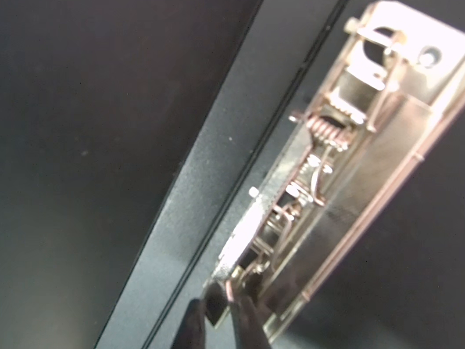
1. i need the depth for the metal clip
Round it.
About 7 centimeters
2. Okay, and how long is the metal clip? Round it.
About 8 centimeters
